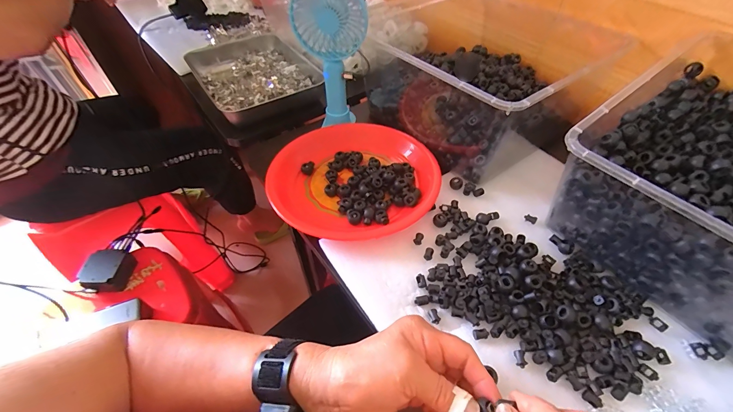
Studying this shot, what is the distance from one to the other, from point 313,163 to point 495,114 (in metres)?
0.263

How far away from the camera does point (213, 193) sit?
0.951m

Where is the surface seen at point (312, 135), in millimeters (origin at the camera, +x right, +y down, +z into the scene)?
(-84, -111, 500)

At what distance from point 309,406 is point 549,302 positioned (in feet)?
0.823

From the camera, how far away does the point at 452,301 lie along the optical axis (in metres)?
0.332

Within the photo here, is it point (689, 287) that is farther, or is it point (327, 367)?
point (689, 287)

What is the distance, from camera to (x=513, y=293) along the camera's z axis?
333 millimetres

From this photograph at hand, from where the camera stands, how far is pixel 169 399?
0.930 feet

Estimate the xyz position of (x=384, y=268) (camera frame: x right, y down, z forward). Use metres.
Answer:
(0.021, 0.072, 0.370)

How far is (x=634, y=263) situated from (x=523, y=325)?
13.5 cm

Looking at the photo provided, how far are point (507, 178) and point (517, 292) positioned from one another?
186 millimetres

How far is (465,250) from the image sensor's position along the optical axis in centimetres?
37.3

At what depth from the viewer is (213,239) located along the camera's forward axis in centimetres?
99.9

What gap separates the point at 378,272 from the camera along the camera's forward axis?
1.204ft

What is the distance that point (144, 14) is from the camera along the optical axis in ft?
2.774

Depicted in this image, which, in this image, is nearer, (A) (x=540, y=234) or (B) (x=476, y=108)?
(A) (x=540, y=234)

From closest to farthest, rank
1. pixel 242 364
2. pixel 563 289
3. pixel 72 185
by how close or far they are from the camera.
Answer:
pixel 242 364 < pixel 563 289 < pixel 72 185

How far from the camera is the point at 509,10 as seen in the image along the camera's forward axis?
0.552m

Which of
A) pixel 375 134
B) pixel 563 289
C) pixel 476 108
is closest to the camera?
pixel 563 289

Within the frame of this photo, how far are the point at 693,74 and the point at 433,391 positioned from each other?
0.494m

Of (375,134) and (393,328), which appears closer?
(393,328)

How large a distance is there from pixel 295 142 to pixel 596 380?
449mm

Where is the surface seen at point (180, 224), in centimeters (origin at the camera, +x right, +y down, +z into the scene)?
(-51.7, 5.3, 88.9)
